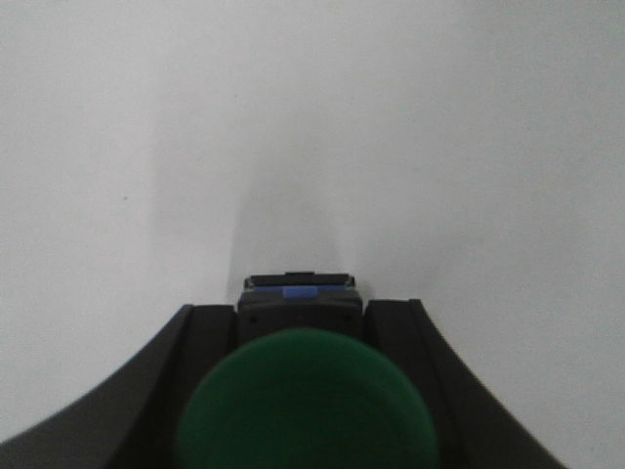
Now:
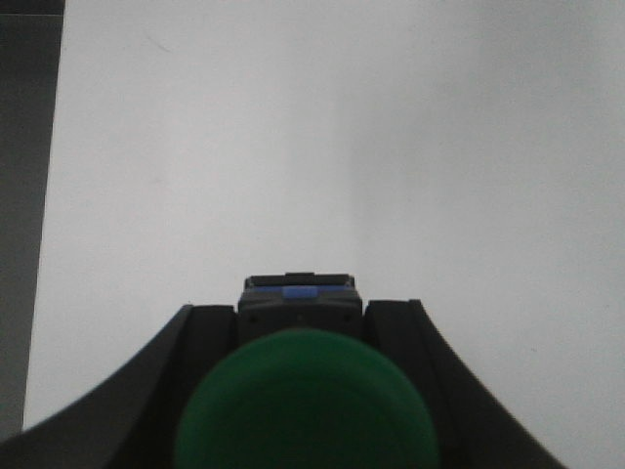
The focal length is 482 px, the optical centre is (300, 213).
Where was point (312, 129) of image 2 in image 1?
out of view
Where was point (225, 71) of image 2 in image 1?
out of view
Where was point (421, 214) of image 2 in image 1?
[497, 76]
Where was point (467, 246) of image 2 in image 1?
[569, 128]
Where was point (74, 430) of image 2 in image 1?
on the gripper
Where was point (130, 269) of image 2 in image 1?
[26, 167]
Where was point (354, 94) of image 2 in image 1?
out of view
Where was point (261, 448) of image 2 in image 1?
on the gripper
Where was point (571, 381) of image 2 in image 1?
out of view
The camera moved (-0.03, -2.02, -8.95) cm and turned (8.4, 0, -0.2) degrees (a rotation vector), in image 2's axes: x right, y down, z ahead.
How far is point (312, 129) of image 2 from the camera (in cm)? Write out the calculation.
Same point in image 1: out of view, so can't triangulate
Estimated depth ≈ 24.9 cm
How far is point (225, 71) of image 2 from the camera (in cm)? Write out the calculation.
Same point in image 1: out of view, so can't triangulate
Estimated depth ≈ 25.4 cm
